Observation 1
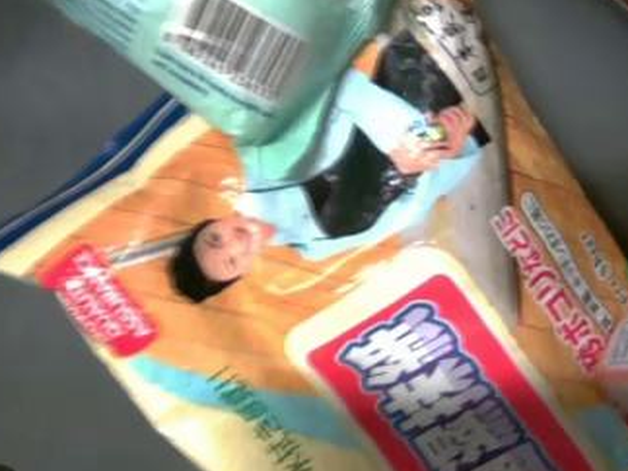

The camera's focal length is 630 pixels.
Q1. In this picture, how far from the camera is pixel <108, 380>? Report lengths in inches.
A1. 7.0 inches

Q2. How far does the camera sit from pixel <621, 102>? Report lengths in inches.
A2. 6.7 inches

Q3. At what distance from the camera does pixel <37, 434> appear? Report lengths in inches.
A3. 7.0 inches

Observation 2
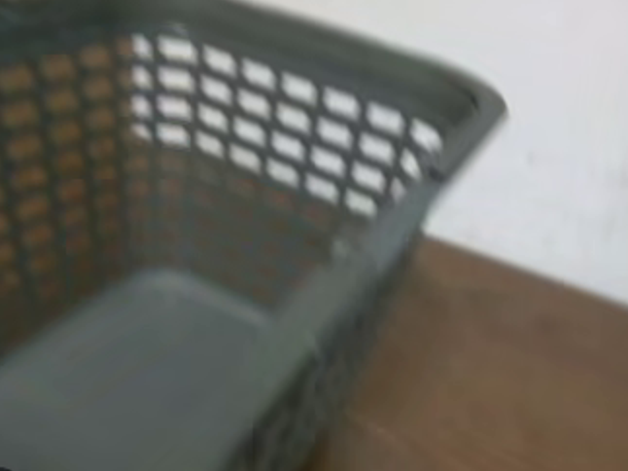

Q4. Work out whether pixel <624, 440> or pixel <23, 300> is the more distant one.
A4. pixel <624, 440>

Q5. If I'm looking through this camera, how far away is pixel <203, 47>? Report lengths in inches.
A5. 19.3 inches

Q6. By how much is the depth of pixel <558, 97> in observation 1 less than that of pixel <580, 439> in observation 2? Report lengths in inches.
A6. 14.8 inches

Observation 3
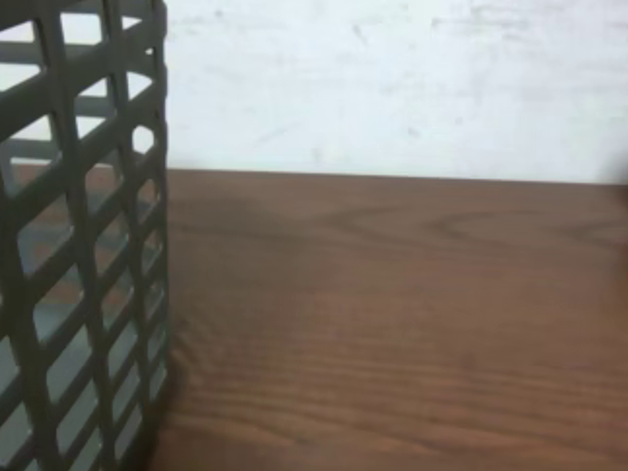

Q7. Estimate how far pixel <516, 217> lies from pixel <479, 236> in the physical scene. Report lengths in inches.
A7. 2.0 inches

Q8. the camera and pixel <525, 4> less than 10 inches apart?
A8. no

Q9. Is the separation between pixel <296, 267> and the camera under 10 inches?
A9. no

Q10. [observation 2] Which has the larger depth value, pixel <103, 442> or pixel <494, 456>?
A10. pixel <494, 456>

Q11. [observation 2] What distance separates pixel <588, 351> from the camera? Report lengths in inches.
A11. 25.8 inches

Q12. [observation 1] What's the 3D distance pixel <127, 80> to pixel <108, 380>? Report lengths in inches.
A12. 3.2 inches

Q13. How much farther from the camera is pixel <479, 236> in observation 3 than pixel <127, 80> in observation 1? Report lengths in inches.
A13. 13.9 inches

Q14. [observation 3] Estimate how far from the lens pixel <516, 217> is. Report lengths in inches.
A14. 21.6 inches

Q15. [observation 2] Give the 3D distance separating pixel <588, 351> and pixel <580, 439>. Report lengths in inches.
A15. 5.3 inches

